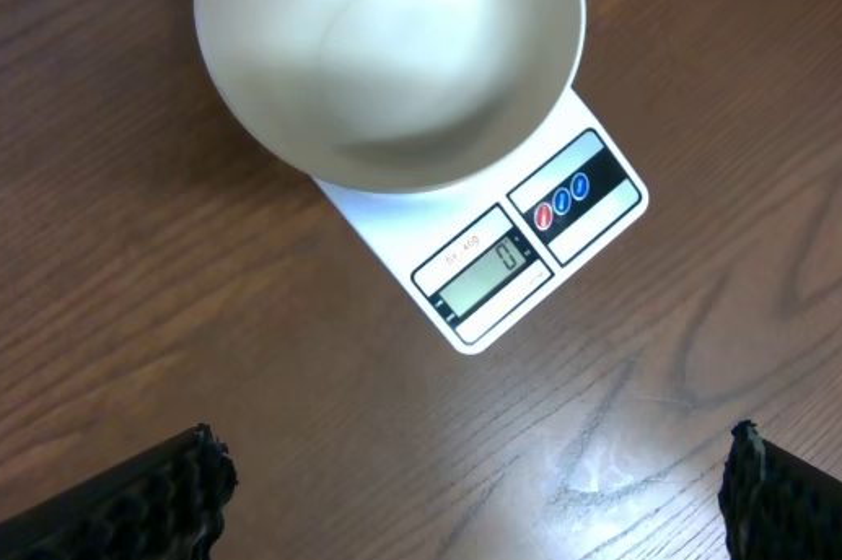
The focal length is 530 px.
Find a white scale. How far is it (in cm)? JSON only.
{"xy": [482, 243], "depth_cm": 30.9}
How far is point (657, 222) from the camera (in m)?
0.339
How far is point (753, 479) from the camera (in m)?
0.090
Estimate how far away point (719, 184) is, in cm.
34.4
